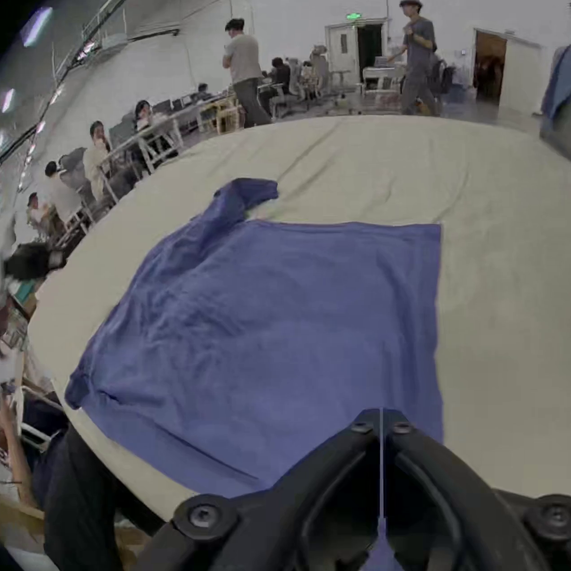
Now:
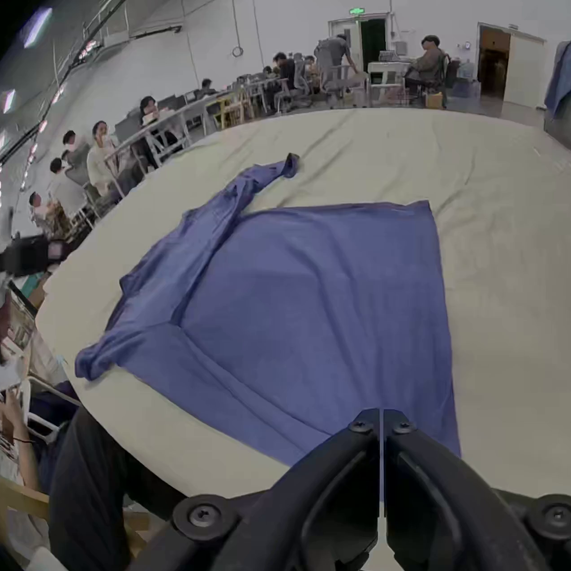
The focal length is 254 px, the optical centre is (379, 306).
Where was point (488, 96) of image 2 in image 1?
[484, 101]
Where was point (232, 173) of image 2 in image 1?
[220, 185]
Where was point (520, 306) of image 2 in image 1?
[513, 332]
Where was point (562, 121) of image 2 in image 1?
[559, 129]
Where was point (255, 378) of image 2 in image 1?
[237, 409]
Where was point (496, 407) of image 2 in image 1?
[484, 443]
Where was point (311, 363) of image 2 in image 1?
[292, 396]
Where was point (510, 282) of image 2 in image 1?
[502, 306]
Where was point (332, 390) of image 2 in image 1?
[314, 425]
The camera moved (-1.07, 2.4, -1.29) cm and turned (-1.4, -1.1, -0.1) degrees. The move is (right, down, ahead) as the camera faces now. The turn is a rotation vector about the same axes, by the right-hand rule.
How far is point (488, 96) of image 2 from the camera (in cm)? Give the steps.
Same point in image 1: (484, 101)
Lens distortion: too large to triangulate
Estimated depth ≈ 461.4 cm
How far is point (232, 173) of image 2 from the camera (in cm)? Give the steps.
Same point in image 1: (220, 185)
Lens distortion: too large to triangulate
Estimated depth ≈ 57.9 cm
